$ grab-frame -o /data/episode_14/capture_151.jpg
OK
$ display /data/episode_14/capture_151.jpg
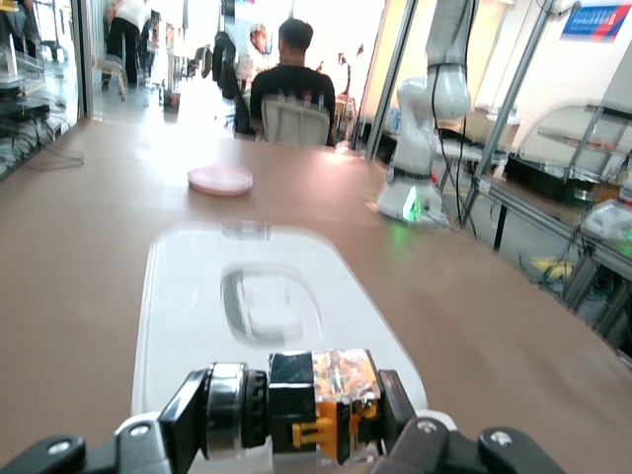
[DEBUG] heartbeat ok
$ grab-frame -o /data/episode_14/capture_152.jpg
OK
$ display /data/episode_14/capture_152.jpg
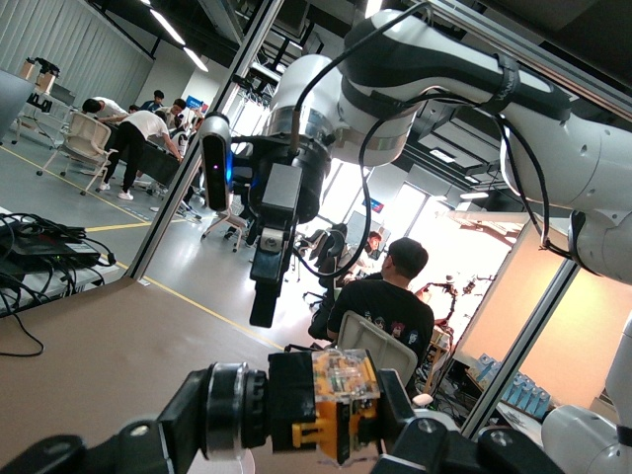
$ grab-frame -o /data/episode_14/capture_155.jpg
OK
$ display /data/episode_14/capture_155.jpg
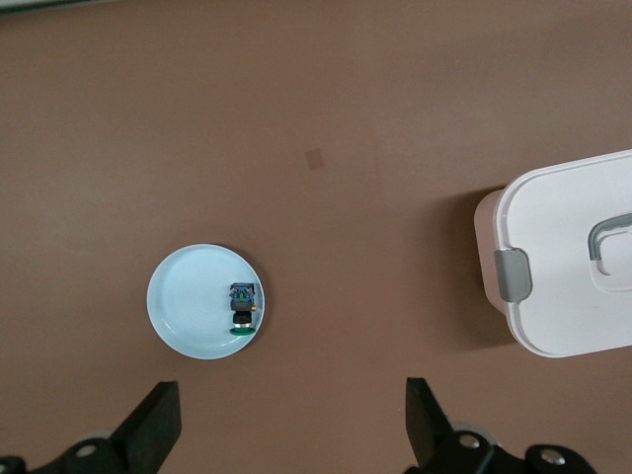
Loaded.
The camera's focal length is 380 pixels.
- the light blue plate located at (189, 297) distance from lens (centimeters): 61.4
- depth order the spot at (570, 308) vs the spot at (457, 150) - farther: spot at (457, 150)
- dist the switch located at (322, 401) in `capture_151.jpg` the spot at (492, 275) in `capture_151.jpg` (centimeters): 91.5
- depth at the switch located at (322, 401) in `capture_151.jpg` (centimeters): 12.5
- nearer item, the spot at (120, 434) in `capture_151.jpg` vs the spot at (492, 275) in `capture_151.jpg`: spot at (120, 434) in `capture_151.jpg`
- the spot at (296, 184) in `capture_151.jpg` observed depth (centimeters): 126.3
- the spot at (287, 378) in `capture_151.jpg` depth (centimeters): 13.3
